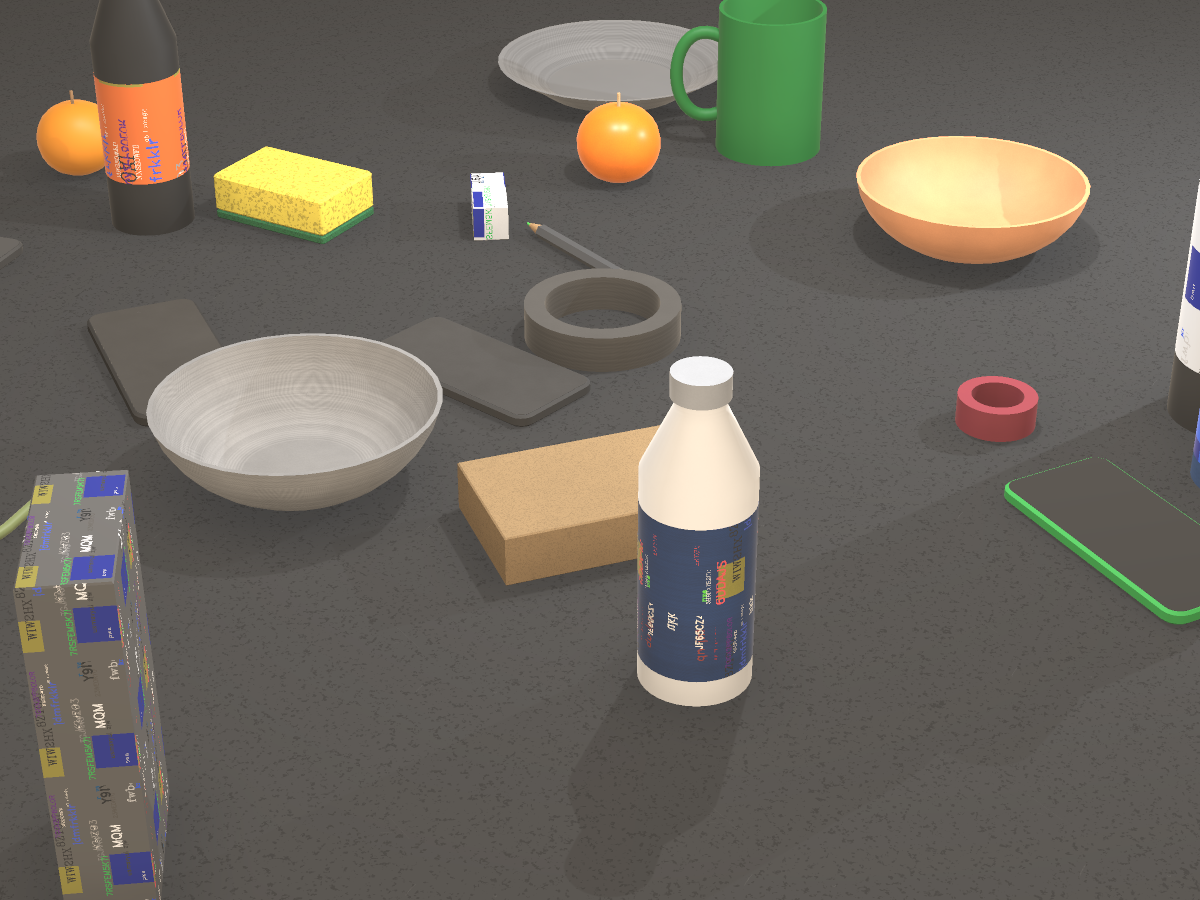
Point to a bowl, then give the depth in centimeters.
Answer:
(295,418), 133.6 centimeters

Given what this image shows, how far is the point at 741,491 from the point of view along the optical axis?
1045mm

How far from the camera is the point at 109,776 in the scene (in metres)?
0.92

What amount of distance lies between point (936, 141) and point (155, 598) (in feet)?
2.37

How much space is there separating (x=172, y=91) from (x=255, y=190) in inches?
3.59

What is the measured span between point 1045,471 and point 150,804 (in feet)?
1.89

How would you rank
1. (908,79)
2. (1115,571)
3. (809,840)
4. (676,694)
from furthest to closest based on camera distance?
(908,79), (1115,571), (676,694), (809,840)

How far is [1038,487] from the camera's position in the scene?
1266 mm

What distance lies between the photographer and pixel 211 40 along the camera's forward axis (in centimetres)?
194.4

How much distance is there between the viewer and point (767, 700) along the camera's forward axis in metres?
1.10

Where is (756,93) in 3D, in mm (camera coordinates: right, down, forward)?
(119, -270, 1668)

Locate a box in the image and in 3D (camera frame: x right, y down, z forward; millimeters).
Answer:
[556,505], at (-24, 30, 1207)

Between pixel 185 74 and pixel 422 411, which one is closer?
pixel 422 411

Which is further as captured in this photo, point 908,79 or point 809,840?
point 908,79

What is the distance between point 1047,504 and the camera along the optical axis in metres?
1.25

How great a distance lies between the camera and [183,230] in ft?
5.24

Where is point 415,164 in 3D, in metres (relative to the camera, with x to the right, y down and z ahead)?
(-0.143, -0.221, 1.701)

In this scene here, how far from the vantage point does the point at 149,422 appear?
1.25 meters

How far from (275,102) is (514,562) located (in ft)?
2.46
